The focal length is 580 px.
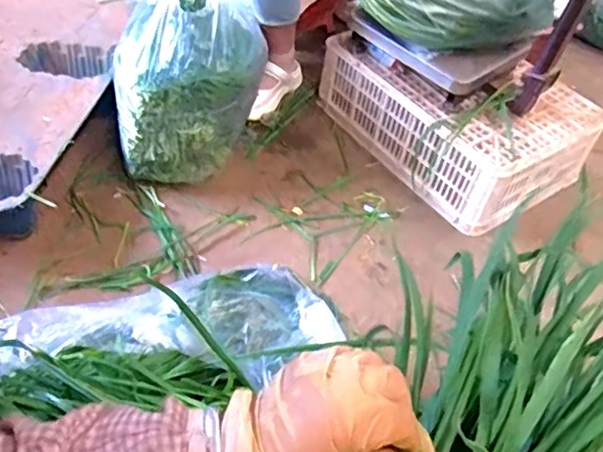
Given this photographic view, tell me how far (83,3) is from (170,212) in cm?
67.6

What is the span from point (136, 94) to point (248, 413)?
2.979 ft

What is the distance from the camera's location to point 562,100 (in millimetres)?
1317

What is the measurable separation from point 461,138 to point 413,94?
16.5 centimetres

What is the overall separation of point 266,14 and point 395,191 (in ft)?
1.554

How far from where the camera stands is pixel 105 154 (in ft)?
4.360

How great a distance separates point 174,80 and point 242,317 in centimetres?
48.7

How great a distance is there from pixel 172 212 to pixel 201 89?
0.889 ft

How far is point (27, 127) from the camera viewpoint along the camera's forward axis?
114.5cm

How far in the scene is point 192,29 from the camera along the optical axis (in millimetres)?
1045

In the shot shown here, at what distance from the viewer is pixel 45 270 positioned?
1094 millimetres

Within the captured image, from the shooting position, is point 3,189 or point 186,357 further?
point 3,189

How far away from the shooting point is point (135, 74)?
108.6cm

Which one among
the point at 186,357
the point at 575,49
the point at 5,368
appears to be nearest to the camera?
the point at 5,368

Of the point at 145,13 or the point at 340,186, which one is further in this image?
the point at 340,186

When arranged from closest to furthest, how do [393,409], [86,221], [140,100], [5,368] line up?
1. [393,409]
2. [5,368]
3. [140,100]
4. [86,221]

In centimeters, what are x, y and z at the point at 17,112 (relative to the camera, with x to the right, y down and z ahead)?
(-59.2, -23.6, 119.0)

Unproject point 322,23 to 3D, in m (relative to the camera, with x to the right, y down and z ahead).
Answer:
(0.057, -0.574, 1.662)

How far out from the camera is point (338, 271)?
1.157 metres

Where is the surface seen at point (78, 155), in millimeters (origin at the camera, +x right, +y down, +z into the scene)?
(-517, -162, 1325)

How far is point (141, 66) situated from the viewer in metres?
1.076

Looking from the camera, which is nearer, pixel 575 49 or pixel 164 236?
pixel 164 236

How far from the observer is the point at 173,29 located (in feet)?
3.427
